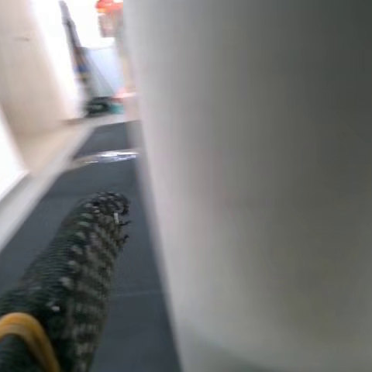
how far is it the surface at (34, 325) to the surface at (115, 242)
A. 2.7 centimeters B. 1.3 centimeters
A. 2.7 centimeters

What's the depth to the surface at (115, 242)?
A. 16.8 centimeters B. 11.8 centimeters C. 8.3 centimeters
C. 8.3 centimeters

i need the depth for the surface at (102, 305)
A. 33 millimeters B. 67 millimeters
B. 67 millimeters

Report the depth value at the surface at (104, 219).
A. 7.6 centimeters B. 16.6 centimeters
A. 7.6 centimeters

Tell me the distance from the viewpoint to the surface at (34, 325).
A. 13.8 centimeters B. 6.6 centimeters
B. 6.6 centimeters

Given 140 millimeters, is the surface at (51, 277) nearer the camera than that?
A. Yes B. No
A. Yes

